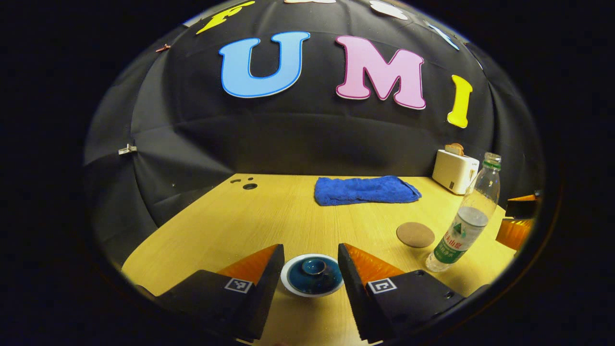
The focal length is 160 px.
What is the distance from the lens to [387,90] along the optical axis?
0.381 meters

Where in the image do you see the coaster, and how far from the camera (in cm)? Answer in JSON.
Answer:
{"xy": [415, 234], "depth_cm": 25.1}

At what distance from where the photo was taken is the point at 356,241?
0.264m

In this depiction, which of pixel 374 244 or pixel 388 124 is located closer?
pixel 374 244

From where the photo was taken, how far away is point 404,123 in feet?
1.458

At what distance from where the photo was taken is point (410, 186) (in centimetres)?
43.6

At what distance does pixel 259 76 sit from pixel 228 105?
0.520ft

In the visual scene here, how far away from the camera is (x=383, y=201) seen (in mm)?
400

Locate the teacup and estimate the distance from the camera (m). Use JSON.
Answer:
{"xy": [312, 275], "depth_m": 0.145}

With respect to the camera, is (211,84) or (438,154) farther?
(438,154)

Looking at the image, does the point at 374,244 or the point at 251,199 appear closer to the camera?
the point at 374,244

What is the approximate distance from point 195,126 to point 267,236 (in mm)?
562

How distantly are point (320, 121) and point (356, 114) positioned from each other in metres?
0.124

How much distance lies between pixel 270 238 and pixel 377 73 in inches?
23.86

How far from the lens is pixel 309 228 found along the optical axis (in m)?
0.317

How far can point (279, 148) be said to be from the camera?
0.543 metres

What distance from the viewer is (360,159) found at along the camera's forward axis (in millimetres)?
549

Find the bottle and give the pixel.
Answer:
(465, 216)

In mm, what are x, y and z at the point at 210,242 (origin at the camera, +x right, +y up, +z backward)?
(-197, -152, -240)

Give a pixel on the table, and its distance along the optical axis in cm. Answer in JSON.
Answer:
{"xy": [269, 216], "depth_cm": 35.9}

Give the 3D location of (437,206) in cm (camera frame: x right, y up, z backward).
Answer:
(40.2, -10.4, -34.0)
